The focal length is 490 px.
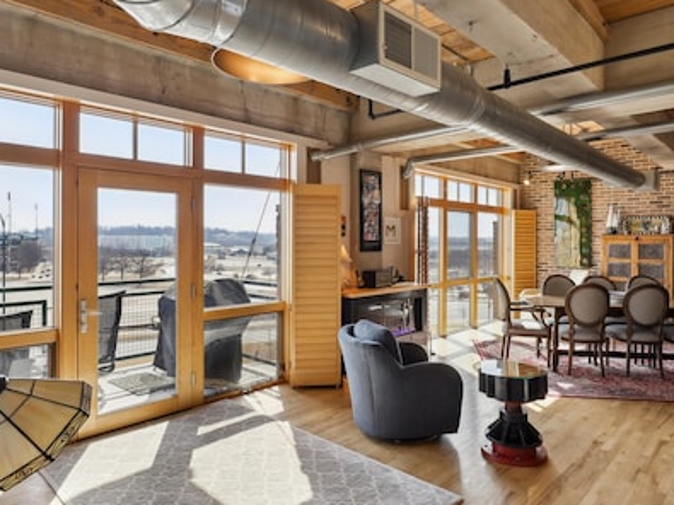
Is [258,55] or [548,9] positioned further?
[548,9]

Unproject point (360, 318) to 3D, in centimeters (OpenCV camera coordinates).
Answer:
(27, 71, 537)

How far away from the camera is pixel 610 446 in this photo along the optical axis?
3543 mm

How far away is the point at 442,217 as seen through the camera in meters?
7.38

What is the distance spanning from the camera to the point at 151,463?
3.39 metres

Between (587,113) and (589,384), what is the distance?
9.03 ft

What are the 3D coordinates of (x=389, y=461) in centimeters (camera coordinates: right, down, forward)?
(36, 140, 335)

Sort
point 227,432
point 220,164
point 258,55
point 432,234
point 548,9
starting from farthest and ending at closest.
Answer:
point 432,234 → point 220,164 → point 227,432 → point 548,9 → point 258,55

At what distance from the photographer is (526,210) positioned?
8.83 meters

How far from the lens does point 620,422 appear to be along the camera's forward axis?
3998 mm

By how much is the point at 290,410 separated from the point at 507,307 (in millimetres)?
2844

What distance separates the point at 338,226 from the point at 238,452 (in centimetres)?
238

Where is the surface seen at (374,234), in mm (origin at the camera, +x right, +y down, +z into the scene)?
(461, -221, 5946)

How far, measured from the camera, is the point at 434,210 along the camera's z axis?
23.8ft

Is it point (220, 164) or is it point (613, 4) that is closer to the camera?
point (613, 4)

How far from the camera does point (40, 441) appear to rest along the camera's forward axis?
114 cm

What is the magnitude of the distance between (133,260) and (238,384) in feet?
5.21

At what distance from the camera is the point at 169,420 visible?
4131mm

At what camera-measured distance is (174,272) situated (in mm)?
4331

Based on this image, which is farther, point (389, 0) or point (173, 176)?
point (173, 176)

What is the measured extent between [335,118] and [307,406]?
304cm

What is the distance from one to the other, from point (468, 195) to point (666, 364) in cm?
370

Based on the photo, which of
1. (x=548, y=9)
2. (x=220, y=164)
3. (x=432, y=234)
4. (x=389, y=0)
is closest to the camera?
(x=548, y=9)
